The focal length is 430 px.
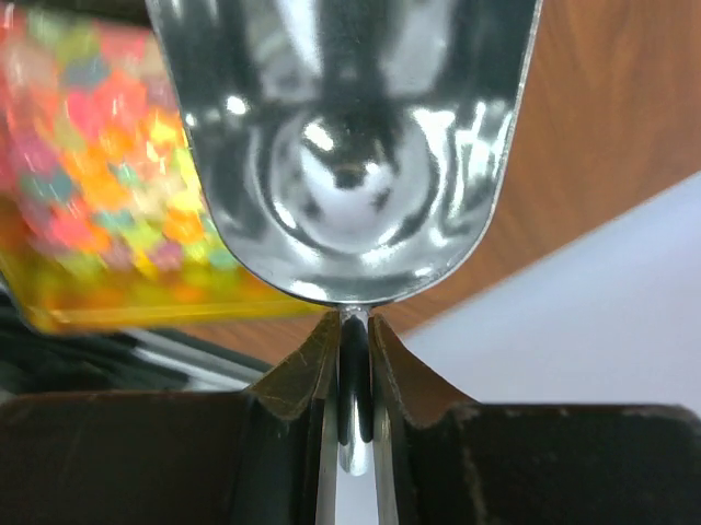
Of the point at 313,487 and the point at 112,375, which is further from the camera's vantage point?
the point at 112,375

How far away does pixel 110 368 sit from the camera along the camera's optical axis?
342 mm

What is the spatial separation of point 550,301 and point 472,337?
0.300ft

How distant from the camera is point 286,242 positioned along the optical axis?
8.7cm

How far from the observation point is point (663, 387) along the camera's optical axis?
0.376m

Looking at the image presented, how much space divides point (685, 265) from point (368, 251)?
0.444m

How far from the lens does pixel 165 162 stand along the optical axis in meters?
0.221

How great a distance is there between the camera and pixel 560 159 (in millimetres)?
313

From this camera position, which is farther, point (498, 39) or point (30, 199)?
point (30, 199)

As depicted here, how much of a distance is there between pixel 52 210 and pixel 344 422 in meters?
0.204

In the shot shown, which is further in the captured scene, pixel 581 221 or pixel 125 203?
pixel 581 221

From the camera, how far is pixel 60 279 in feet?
0.798

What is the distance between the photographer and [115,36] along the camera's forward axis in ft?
0.550

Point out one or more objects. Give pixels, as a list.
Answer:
- scoop (346, 141)

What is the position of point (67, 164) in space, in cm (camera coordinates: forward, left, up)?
(20.6, 14.1, 5.1)

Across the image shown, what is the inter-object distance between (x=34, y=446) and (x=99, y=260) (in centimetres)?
26.1

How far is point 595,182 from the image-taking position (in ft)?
1.134

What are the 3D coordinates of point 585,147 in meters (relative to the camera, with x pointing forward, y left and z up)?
(0.310, -0.164, 0.089)
